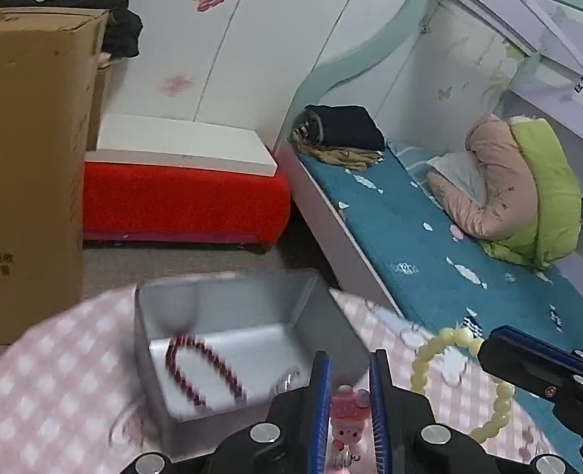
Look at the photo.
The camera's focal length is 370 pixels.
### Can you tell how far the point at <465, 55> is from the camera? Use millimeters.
Around 1577 millimeters.

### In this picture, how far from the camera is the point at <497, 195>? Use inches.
Looks like 51.9 inches.

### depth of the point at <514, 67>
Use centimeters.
The depth is 168.7 centimeters.

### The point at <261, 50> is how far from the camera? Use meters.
It's about 1.342 meters away.

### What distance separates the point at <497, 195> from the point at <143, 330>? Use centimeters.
144.4 centimeters

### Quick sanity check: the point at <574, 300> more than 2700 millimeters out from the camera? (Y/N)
N.

